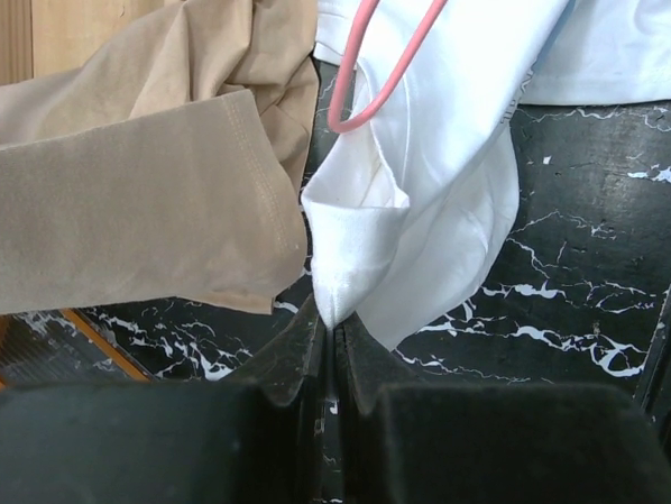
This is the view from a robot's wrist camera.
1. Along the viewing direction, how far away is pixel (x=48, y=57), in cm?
around 44.4 centimetres
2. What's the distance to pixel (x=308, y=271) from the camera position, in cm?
around 39.4 centimetres
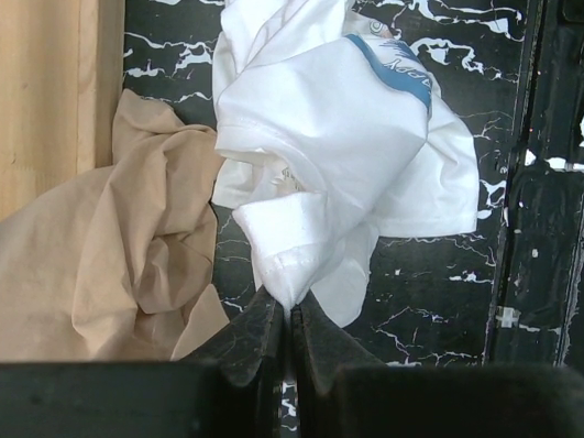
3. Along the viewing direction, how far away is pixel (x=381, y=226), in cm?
around 41.2 centimetres
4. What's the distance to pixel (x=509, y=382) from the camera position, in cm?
around 3.2 centimetres
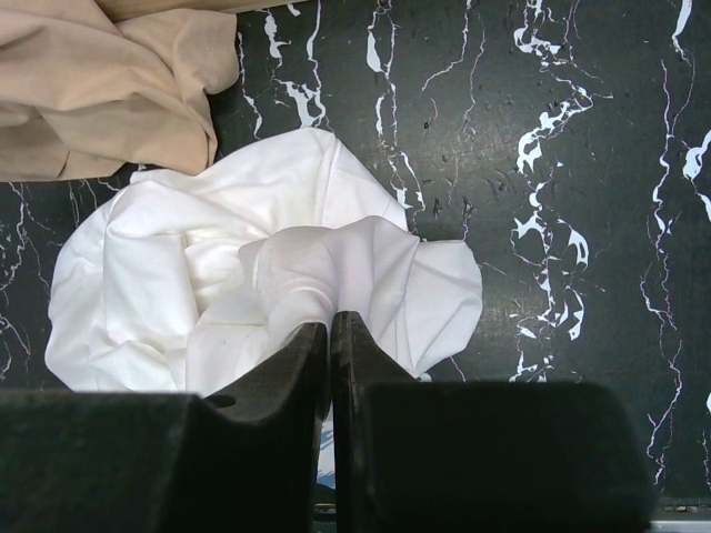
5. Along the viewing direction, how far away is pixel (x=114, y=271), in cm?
around 27.1 centimetres
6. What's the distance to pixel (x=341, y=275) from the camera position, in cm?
around 18.2 centimetres
